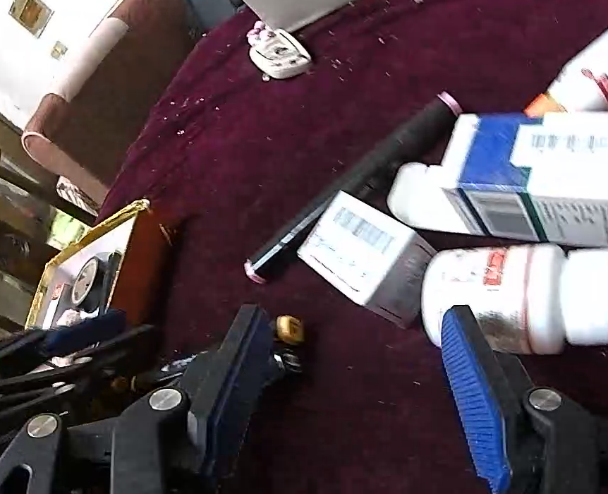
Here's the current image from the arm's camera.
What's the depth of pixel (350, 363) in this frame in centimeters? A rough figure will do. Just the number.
18
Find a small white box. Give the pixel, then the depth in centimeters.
(368, 252), 16 cm
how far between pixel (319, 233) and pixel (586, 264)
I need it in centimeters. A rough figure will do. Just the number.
11
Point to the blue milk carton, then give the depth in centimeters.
Blue milk carton not found.
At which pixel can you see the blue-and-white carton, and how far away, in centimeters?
(551, 182), 12 cm
